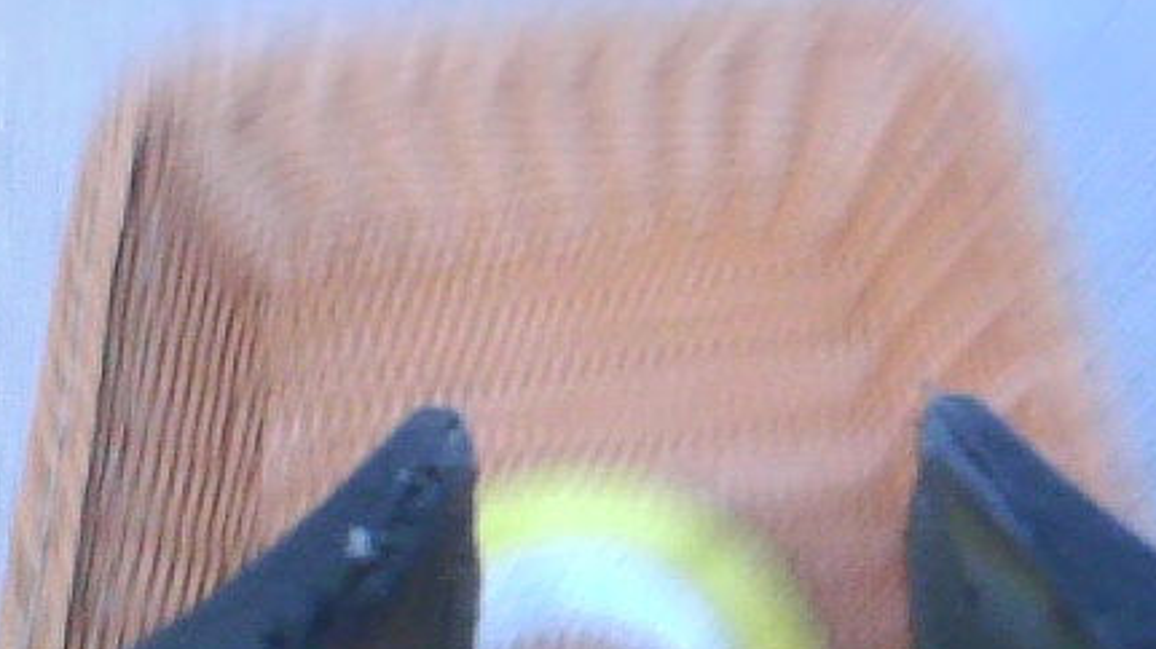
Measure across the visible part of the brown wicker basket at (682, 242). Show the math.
Real size ≈ 25.2 cm
Edges: (61, 282), (1116, 477)
Apparent size = √((1116 - 61)² + (477 - 282)²) = 1073 px
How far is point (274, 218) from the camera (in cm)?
37.8
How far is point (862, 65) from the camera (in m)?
0.372
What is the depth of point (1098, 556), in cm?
9.3
